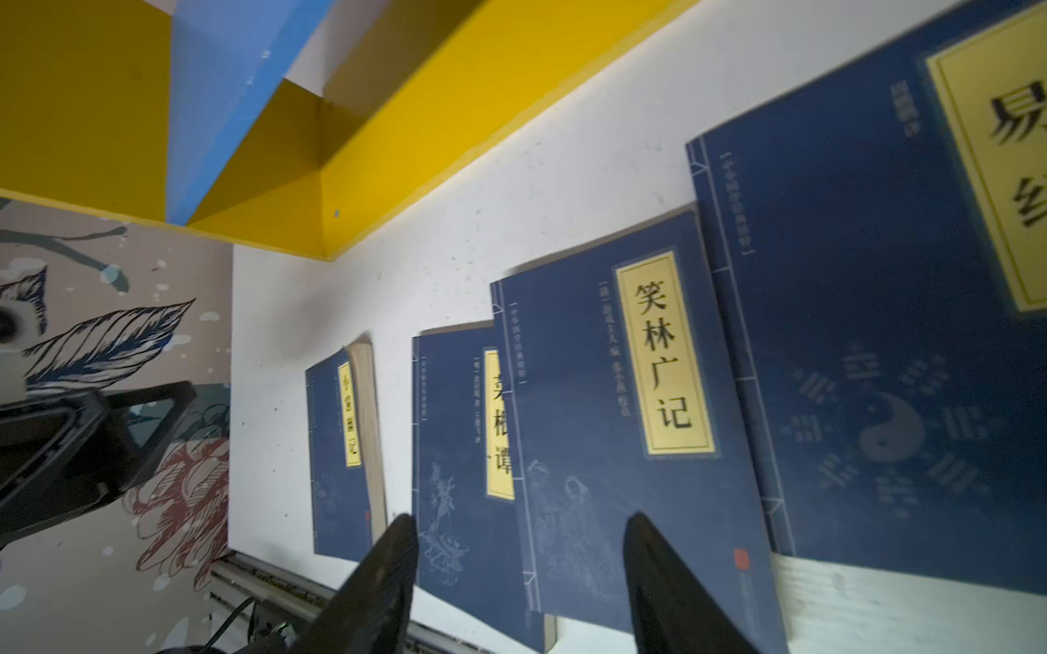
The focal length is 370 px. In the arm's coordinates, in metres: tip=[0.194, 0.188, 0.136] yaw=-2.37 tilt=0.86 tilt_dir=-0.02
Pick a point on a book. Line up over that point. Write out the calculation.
Book: pixel (623, 414)
Going straight down, the gripper lands at: (664, 449)
Gap right in the image ~ -0.020 m
Gap up in the image ~ 0.014 m
Image right, in the arm's axes = (cos(yaw), sin(yaw)) = (cos(-2.37), sin(-2.37)) = (-0.717, -0.697)
Image up, in the arm's axes = (-sin(yaw), cos(yaw)) = (0.697, -0.717)
Move = gap right * image right + gap up * image up = -0.020 * (-0.717, -0.697) + 0.014 * (0.697, -0.717) = (0.024, 0.004) m
New position = tip + move = (0.194, 0.188) + (0.024, 0.004) = (0.218, 0.192) m
Distance to move = sqrt(0.024**2 + 0.004**2) = 0.024 m
Lined up before moving (within 0.02 m)? 0.024 >= 0.02, so no
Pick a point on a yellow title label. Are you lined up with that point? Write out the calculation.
Yellow title label: pixel (496, 432)
Going straight down, the gripper lands at: (664, 449)
Gap right in the image ~ -0.112 m
Gap up in the image ~ -0.004 m
Image right, in the arm's axes = (cos(yaw), sin(yaw)) = (cos(-2.37), sin(-2.37)) = (-0.717, -0.697)
Image up, in the arm's axes = (-sin(yaw), cos(yaw)) = (0.697, -0.717)
Move = gap right * image right + gap up * image up = -0.112 * (-0.717, -0.697) + (-0.004) * (0.697, -0.717) = (0.078, 0.081) m
New position = tip + move = (0.194, 0.188) + (0.078, 0.081) = (0.272, 0.269) m
Distance to move = sqrt(0.078**2 + 0.081**2) = 0.112 m
Lined up (within 0.02 m)? 0.112 >= 0.02, so no
